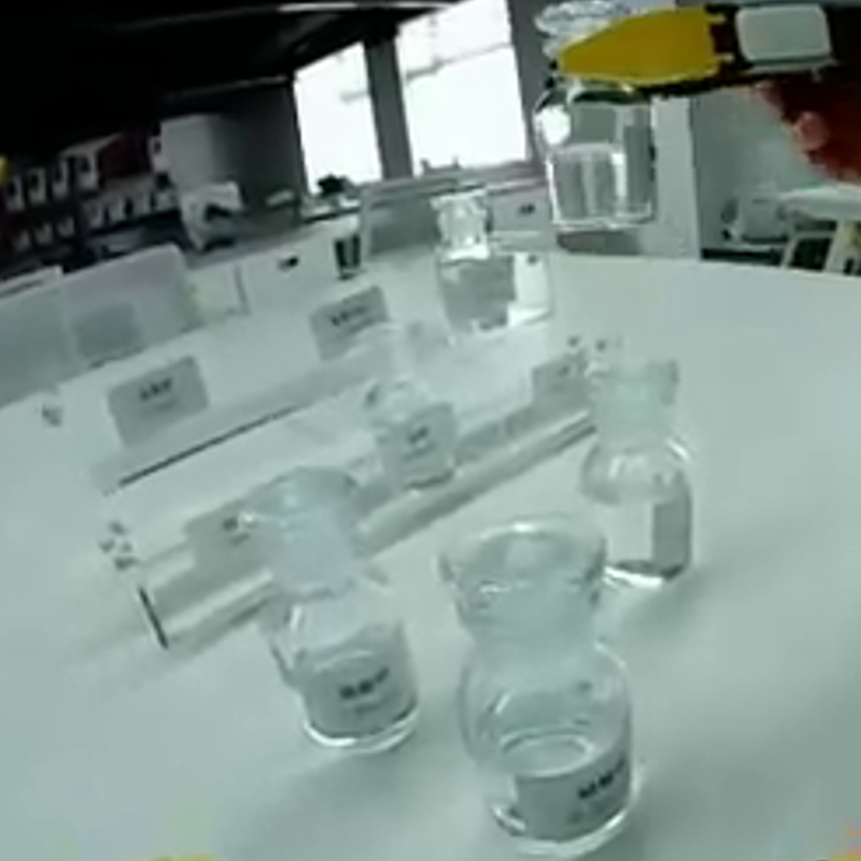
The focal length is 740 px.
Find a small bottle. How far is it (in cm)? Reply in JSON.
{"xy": [631, 467], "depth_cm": 28.9}
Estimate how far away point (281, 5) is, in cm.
412.3
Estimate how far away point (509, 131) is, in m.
4.866
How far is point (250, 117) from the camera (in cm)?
522.7
